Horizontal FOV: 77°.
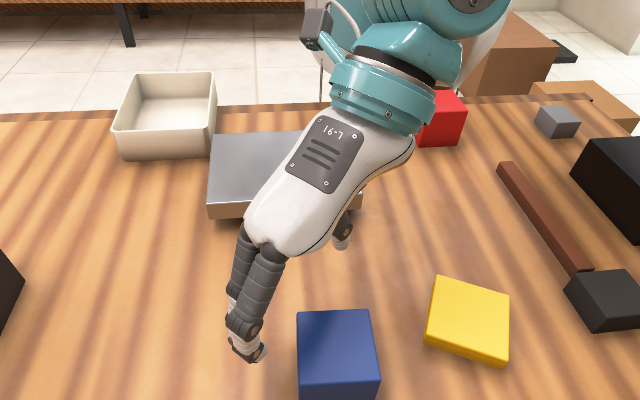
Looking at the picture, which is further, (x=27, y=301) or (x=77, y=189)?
(x=77, y=189)

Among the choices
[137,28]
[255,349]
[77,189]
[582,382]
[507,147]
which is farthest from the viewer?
[137,28]

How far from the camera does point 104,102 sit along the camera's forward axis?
225.3 centimetres

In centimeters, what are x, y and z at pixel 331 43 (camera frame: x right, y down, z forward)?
(0.8, -10.9, 28.1)

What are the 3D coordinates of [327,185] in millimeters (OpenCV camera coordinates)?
(4, -8, 222)

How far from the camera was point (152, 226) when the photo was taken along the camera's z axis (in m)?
0.454

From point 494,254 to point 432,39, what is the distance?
30.6 cm

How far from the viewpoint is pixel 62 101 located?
2244 millimetres

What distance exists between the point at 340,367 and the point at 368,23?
2.164ft

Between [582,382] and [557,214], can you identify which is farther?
[557,214]

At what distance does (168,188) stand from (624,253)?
539 millimetres

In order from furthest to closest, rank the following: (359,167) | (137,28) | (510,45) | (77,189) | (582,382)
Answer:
(137,28)
(510,45)
(77,189)
(582,382)
(359,167)

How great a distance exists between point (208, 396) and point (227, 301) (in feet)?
0.289

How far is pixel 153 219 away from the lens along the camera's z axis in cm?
46.2

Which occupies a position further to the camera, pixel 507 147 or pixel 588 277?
pixel 507 147

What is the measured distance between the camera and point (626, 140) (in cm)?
51.0

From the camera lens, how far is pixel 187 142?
0.523 meters

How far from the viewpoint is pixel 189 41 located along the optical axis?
9.489 feet

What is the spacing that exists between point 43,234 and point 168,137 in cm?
17.6

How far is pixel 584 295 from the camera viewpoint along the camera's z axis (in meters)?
0.382

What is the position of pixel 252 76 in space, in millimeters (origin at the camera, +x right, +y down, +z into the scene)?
(-427, -781, 2543)

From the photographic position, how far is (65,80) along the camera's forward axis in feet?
7.925

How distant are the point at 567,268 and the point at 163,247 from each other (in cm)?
43.2
